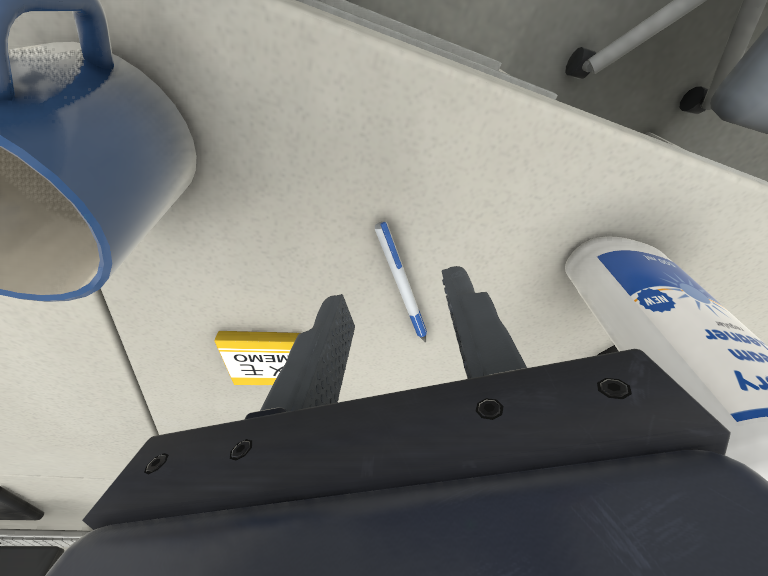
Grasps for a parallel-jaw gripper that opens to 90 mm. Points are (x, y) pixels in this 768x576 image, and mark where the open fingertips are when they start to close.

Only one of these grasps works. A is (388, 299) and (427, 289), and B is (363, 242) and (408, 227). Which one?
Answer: A

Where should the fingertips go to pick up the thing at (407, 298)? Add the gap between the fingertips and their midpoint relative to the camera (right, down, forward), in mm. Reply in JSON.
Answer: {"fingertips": [[387, 293], [424, 283]], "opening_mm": 31, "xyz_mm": [17, 0, 258]}

